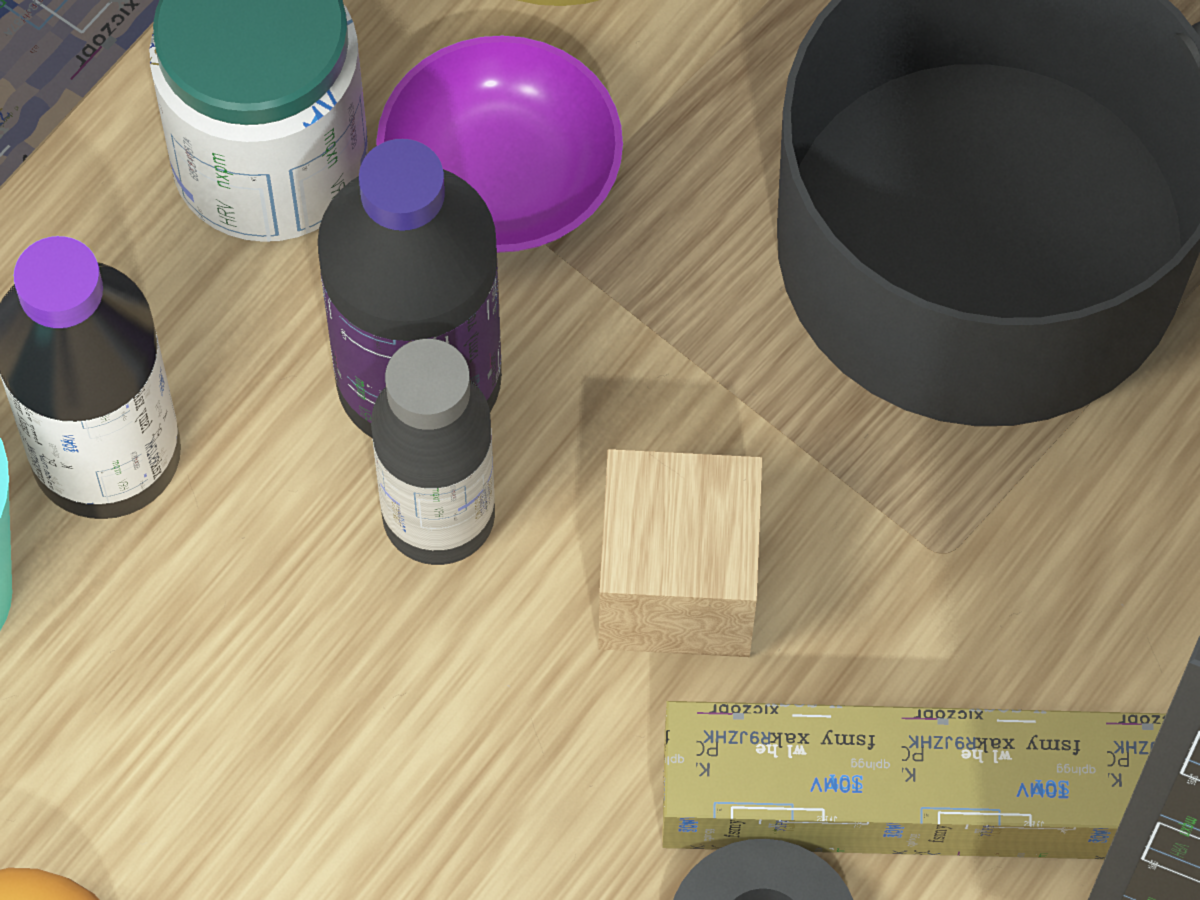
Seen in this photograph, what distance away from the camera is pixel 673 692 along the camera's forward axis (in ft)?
4.60

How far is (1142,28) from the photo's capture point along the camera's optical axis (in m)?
1.44

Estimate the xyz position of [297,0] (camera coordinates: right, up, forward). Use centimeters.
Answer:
(-11.5, 17.1, 140.3)

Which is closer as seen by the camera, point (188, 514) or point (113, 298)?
point (113, 298)

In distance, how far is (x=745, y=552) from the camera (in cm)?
136.4

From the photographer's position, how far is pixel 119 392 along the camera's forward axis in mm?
1341

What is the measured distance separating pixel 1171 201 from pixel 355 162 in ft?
1.08

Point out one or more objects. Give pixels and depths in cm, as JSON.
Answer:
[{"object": "block", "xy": [679, 553], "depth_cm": 136.4}]

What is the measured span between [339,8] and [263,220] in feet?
0.33

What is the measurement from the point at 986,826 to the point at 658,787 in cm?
12.7

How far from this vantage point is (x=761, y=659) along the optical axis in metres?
1.41

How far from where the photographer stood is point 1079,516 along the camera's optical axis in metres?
1.43

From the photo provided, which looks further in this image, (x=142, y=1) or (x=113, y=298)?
(x=142, y=1)

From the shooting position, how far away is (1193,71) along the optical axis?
56.04 inches

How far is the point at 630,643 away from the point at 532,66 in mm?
251

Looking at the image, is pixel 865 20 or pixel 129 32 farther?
pixel 129 32

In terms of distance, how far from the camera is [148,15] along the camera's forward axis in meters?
2.44

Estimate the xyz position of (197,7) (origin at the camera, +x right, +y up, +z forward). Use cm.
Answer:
(-15.3, 16.8, 140.1)
